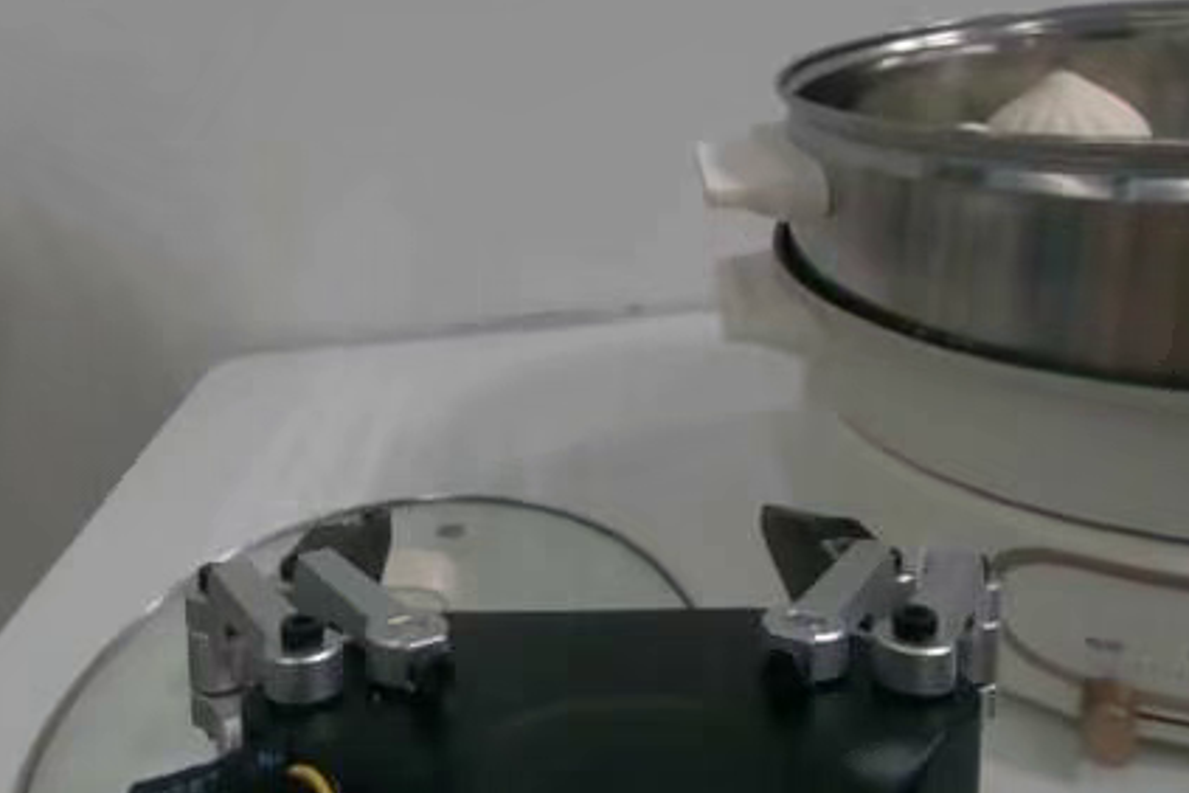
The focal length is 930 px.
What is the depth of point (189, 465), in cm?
59.3
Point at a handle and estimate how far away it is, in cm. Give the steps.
Position in the image: (763, 178)
Opposite edges: (698, 171), (822, 171)
Size in the image = 822 − 698 = 124 px
Physical size ≈ 4.9 cm
Depth = focal length × physical size / size in the image = 930 × 4.9 / 124 = 36.8 cm
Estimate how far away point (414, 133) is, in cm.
68.2
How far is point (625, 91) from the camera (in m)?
0.66
